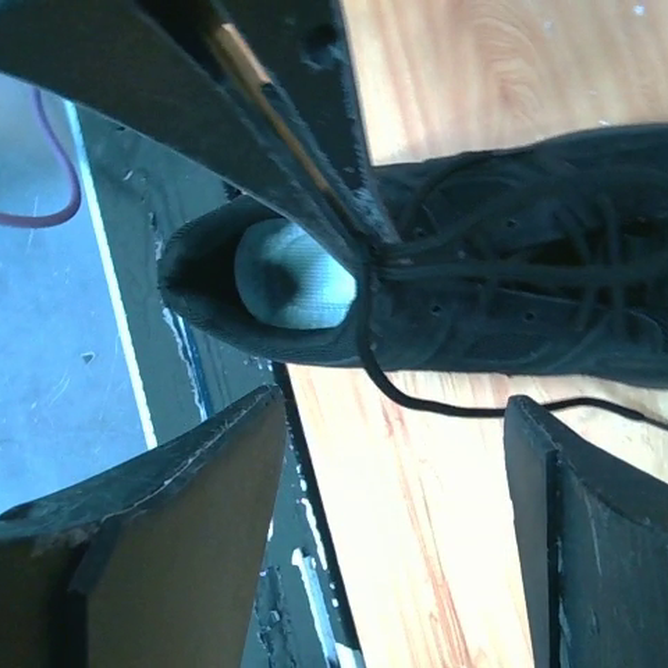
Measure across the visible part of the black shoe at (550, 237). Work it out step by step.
Physical size: about 8.6 cm
Edges: (540, 143), (566, 373)
Size in the image = sqrt((566 - 540)^2 + (373 - 143)^2) = 231 px
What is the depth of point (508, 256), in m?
0.196
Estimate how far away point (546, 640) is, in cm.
9.9
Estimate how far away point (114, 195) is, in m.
0.418
